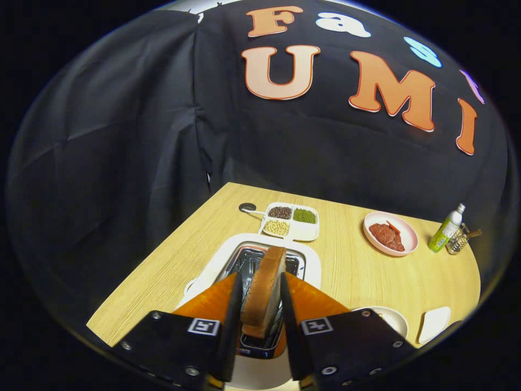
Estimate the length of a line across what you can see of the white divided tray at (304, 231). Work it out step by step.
Physical size ~ 15.8 cm
Edges: (262, 218), (319, 225)
Size in the image = sqrt((319 - 262)**2 + (225 - 218)**2) = 57 px
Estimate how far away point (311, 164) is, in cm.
69.7
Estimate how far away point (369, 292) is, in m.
0.285
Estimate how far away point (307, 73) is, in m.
0.468
